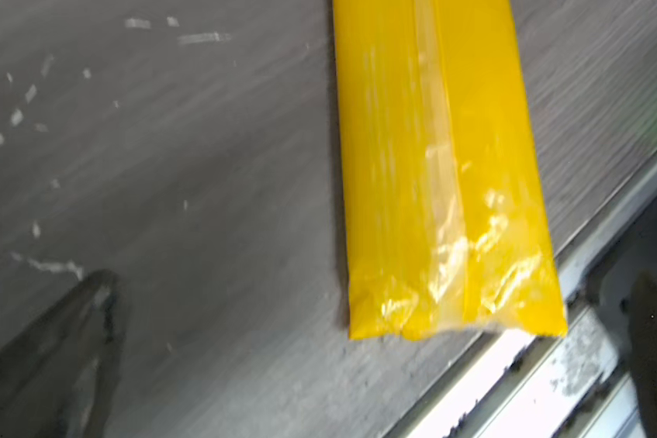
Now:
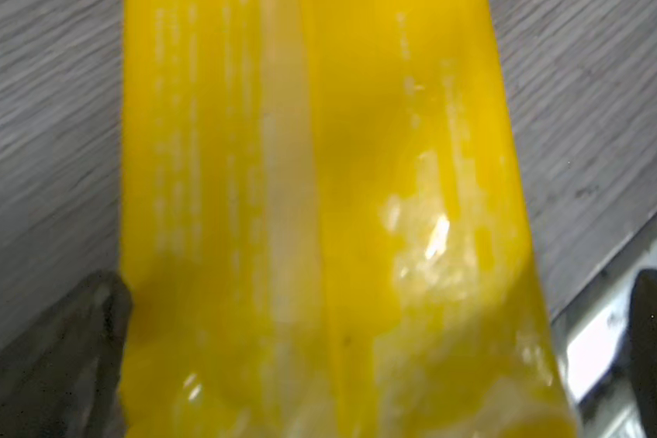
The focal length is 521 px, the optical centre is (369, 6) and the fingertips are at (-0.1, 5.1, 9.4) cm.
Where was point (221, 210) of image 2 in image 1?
[408, 193]
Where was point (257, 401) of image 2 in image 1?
[424, 289]
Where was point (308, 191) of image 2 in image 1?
[452, 184]
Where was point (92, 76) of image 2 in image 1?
[313, 118]
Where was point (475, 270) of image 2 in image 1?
[525, 228]
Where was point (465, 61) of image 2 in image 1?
[517, 125]
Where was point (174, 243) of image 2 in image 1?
[383, 208]
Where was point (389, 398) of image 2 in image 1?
[487, 286]
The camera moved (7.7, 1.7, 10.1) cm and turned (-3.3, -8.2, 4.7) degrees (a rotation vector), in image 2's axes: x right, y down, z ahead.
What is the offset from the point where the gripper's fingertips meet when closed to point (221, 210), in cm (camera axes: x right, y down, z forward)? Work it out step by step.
In image 1: (408, 193)
Lens distortion: small
Without the rotation = (408, 193) rotated by (3.3, 8.2, -4.7) degrees = (497, 157)
Disparity in x = 497 - 221 = 276 px
Pixels from centre = 497 - 369 = 128 px
Depth = (focal length * move right - pixels from centre * move ahead) / disparity = (521 * 7.7 - 128 * 10.1) / 276 = (4011.7 - 1292.8) / 276 = 2718.9 / 276 = 9.9 cm
Right of the camera: about -2.8 cm
Down from the camera: about 3.6 cm
From the fingertips = (right, down, depth) - fingertips = (-2.8, 3.6, 9.9) - (-0.1, 5.1, 9.4) = (-2.7, -1.5, 0.5) cm
Would the fingertips close on that exact spot? maybe
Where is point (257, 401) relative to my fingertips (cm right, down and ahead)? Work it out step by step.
In image 1: (424, 289)
Lens distortion: small
Without the rotation = (424, 289) rotated by (3.3, 8.2, -4.7) degrees = (520, 250)
Disparity in x = 520 - 257 = 263 px
Pixels from centre = 520 - 369 = 151 px
Depth = (focal length * move right - pixels from centre * move ahead) / disparity = (521 * 7.7 - 151 * 10.1) / 263 = (4011.7 - 1525.1) / 263 = 2486.6 / 263 = 9.5 cm
Right of the camera: about -2.0 cm
Down from the camera: about 6.7 cm
From the fingertips = (right, down, depth) - fingertips = (-2.0, 6.7, 9.5) - (-0.1, 5.1, 9.4) = (-1.9, 1.6, 0.1) cm
Would the fingertips close on that exact spot? maybe
